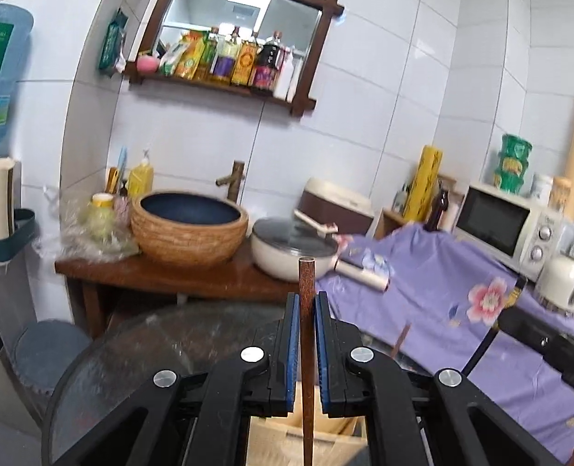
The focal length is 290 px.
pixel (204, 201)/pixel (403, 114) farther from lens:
Pixel (403, 114)
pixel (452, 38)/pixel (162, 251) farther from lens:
Pixel (452, 38)
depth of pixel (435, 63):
114.5 cm
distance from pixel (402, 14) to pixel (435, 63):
32.0 cm
